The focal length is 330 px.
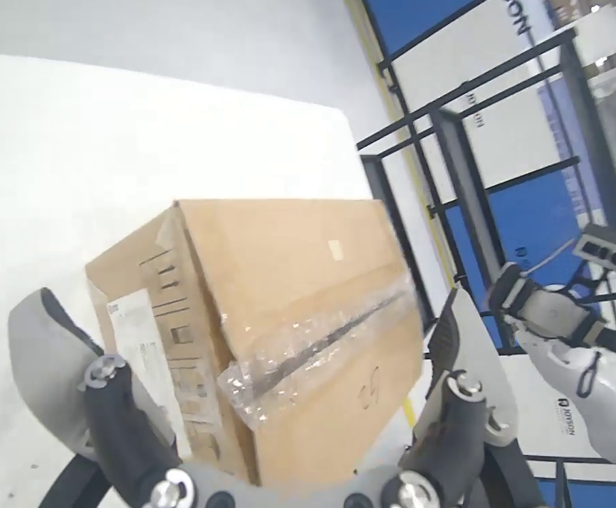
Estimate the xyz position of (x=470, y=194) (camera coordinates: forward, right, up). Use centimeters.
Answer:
(101.0, 48.8, 17.8)

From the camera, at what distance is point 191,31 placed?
1371 mm

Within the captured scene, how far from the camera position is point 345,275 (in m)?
0.305

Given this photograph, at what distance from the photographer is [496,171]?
9.132ft

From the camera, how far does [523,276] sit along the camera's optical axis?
0.381 meters

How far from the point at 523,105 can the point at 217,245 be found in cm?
312.2

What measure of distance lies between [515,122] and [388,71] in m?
1.162

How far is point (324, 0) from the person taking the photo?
98.70 inches

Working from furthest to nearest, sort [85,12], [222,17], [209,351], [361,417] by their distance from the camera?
1. [222,17]
2. [85,12]
3. [361,417]
4. [209,351]

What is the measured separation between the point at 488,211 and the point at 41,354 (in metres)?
1.288

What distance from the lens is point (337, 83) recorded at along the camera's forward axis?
2.323 m

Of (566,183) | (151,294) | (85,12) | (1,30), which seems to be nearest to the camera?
(151,294)

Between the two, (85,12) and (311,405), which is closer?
(311,405)

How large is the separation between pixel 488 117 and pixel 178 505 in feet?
10.648

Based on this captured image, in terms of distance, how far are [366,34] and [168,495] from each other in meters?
3.586

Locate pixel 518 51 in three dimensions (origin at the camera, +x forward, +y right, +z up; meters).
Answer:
(2.557, 1.607, 1.547)

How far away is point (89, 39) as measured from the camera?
1012mm

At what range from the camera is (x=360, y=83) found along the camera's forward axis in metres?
2.633

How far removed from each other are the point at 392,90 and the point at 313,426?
10.978 feet

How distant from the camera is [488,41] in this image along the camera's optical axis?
103.65 inches

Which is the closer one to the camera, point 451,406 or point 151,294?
point 451,406

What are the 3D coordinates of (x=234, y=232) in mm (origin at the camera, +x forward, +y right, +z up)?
(219, -49, 14)

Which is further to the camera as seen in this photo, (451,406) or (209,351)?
(209,351)
